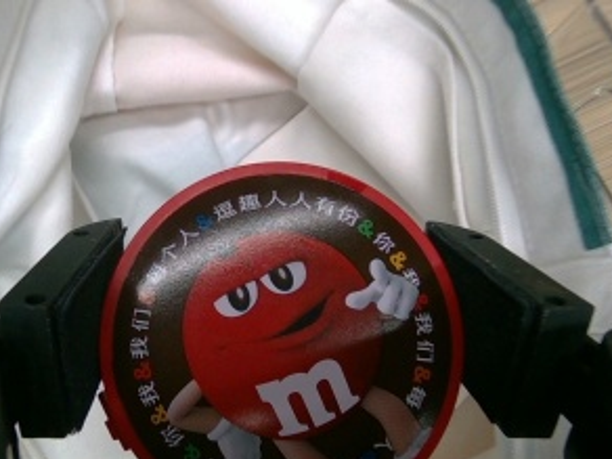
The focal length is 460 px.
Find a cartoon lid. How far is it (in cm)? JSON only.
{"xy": [281, 332], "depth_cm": 7.0}
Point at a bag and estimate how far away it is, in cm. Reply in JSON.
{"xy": [86, 101], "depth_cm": 21.5}
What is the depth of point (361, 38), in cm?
19.9
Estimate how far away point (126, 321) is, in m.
0.07
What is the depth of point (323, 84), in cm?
20.1
